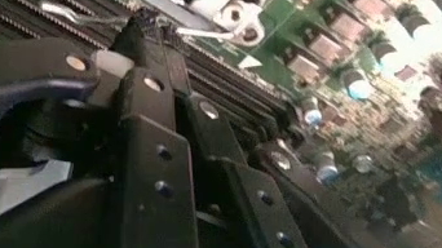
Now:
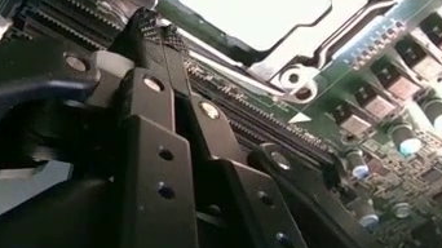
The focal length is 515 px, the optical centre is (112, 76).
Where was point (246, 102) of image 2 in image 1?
[194, 46]
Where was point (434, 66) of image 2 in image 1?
[376, 3]
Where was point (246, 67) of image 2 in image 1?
[188, 5]
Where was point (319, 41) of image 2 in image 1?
out of view
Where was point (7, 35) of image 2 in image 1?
out of view
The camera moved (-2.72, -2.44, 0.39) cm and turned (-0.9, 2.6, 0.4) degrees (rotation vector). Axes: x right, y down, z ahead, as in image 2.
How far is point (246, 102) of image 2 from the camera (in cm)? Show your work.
Same point in image 1: (194, 46)
Lens distortion: small
Without the rotation = (194, 46) rotated by (0.9, -2.6, -0.4) degrees = (170, 38)
Shift in x = 170 - 246 = -76 px
Pixels from centre = 170 - 112 = 58 px
Depth = (focal length * move right - pixels from centre * move ahead) / shift = (515 * (-2.72) - 58 * 0.39) / (-76) = (-1400.8 - 22.62) / (-76) = -1423.42 / (-76) = 18.7 cm
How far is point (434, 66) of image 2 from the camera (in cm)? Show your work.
Same point in image 1: (376, 3)
Lens distortion: too large to triangulate
Depth by eye ~ 16.7 cm
